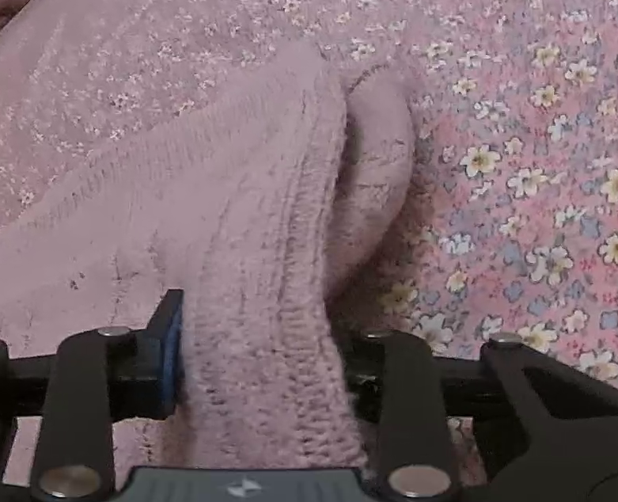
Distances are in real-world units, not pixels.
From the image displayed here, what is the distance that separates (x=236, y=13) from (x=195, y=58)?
4.7cm

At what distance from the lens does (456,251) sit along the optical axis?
168 millimetres

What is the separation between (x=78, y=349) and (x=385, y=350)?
49 millimetres

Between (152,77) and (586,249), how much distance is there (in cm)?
33.4

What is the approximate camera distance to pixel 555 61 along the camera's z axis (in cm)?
19.3

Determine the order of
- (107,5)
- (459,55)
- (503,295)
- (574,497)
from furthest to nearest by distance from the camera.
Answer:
(107,5), (459,55), (503,295), (574,497)

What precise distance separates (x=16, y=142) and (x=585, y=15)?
1.522 feet

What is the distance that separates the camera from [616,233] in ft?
0.469

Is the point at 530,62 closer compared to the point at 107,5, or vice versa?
the point at 530,62

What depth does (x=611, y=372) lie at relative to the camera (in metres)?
0.122

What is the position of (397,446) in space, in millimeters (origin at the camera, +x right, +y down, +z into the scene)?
(11, 23, 68)

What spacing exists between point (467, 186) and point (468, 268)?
0.032 meters

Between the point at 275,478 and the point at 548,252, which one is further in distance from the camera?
the point at 548,252

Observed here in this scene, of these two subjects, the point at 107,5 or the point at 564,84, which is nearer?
the point at 564,84

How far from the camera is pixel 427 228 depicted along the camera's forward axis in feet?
0.586

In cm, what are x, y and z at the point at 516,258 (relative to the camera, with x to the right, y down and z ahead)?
(5.7, 0.3, 15.5)

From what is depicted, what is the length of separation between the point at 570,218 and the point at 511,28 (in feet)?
0.342

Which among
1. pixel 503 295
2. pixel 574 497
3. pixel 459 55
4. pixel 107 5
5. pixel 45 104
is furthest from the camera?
pixel 107 5

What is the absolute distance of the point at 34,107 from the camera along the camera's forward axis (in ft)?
1.689

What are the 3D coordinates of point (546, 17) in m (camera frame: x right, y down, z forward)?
(0.098, -0.090, 0.211)

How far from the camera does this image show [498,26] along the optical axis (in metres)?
0.224

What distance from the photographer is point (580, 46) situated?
191mm

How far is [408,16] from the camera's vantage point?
26.5 centimetres
